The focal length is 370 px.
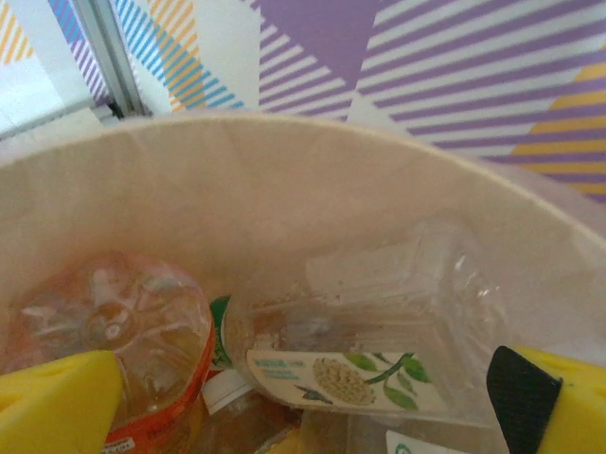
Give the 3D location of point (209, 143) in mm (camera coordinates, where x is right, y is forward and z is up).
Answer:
(-30, 127, 29)

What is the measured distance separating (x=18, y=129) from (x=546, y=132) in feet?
1.934

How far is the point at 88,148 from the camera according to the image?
0.116 metres

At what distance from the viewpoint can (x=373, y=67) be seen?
19.4 cm

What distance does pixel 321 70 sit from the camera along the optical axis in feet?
0.739

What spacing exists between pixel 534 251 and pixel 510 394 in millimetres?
62

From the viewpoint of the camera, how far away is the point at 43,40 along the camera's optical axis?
1.448 ft

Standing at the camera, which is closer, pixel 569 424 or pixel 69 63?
pixel 569 424

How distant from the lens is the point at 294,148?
0.131m

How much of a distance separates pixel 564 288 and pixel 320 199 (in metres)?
0.091

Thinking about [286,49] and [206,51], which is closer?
[286,49]

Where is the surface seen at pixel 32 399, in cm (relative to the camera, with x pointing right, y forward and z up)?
(-4.8, 6.6, -3.1)

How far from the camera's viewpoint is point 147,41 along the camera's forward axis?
16.24 inches

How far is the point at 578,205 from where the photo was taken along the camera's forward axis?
0.146 m

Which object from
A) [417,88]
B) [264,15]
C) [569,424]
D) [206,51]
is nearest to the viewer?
[569,424]

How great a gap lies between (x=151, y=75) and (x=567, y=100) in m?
0.458

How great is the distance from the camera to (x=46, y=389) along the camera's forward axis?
0.229ft

